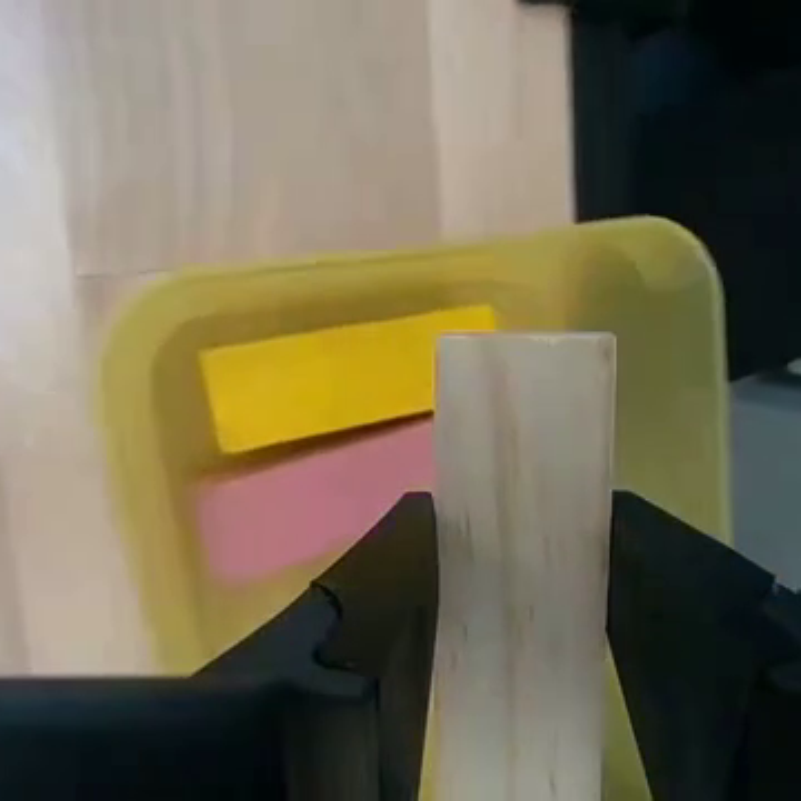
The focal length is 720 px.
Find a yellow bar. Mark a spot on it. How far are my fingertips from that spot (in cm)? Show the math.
Where the fingertips would meet: pixel (504, 533), depth: about 11.0 cm
Yellow bar: pixel (343, 381), depth: about 18.1 cm
Forward = object depth - fingertip depth = 18.1 - 11.0 = 7.1 cm
Right of the fingertips: about -3.4 cm
Down from the fingertips: about -2.6 cm
Total distance = sqrt(forward^2 + right^2 + down^2) = sqrt(7.1^2 + (-3.4)^2 + (-2.6)^2) = 8.3 cm
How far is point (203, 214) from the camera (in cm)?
17.5
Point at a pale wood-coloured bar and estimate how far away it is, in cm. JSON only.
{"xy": [526, 434], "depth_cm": 9.6}
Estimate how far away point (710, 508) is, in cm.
16.8
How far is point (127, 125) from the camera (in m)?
0.166
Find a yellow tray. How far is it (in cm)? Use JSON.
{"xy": [143, 381], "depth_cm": 17.4}
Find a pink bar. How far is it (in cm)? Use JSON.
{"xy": [303, 501], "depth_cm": 18.9}
